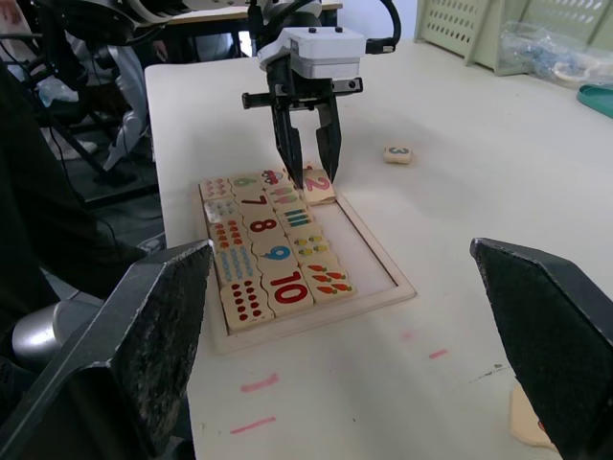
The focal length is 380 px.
The point at <278, 190> closer than the point at <27, 375>?
Yep.
The point at <297, 165> closer than the point at <206, 438>?
Nope.
The point at <546, 287> closer than the point at <313, 95>?
Yep.
Give me the range from the camera to the point at <324, 218>. (Unit: centimeters)
31
